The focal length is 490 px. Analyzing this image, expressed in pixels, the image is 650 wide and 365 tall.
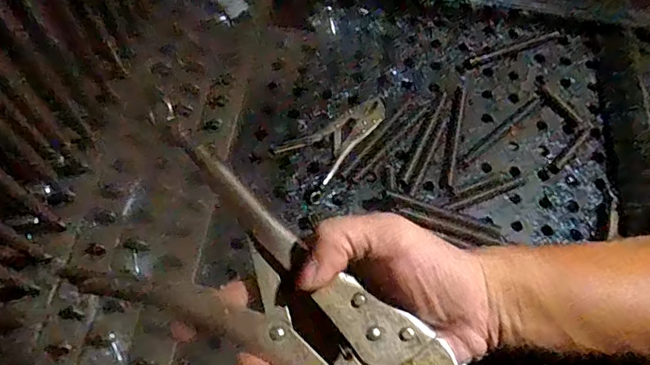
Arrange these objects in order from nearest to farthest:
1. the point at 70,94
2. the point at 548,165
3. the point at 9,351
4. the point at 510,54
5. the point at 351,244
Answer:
the point at 351,244
the point at 9,351
the point at 70,94
the point at 548,165
the point at 510,54

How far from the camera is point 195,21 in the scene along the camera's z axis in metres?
0.833

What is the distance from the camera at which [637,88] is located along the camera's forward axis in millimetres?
894

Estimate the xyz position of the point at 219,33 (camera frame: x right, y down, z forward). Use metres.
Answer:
(-0.185, -0.262, 0.857)

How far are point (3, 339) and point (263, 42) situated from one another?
24.12 inches

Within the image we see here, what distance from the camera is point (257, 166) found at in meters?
0.817

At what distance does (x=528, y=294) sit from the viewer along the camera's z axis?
0.270 metres

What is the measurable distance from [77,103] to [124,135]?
0.250 ft

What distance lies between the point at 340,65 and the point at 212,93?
261mm

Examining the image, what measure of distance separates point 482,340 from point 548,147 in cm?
71.2

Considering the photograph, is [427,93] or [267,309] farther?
[427,93]

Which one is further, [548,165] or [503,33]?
[503,33]

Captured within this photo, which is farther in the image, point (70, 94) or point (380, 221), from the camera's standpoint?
point (70, 94)

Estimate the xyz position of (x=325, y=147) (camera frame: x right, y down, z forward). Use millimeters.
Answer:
(1, -62, 856)

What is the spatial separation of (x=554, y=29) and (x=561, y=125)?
0.204 meters

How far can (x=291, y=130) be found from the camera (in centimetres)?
86.2

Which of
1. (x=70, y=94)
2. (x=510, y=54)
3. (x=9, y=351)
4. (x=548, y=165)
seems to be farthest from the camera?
(x=510, y=54)

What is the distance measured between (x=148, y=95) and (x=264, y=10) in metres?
0.282

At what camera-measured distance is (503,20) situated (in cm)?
99.0

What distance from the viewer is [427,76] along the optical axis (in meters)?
0.926

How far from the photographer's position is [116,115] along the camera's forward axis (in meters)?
0.732

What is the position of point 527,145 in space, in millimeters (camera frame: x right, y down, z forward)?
(371, -67, 894)

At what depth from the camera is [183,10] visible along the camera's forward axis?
0.823m
